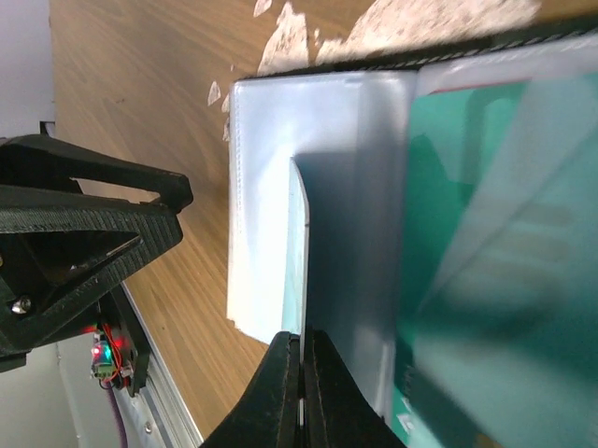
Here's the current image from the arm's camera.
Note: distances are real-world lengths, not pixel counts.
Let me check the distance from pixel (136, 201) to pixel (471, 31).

Roughly 9.0 in in a straight line.

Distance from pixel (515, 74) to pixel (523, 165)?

My estimate is 0.6 in.

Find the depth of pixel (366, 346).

Close to 4.0 in.

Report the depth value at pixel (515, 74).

Looks like 2.4 in.

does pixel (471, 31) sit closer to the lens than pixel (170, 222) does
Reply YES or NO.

YES

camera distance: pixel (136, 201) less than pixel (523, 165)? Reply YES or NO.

NO

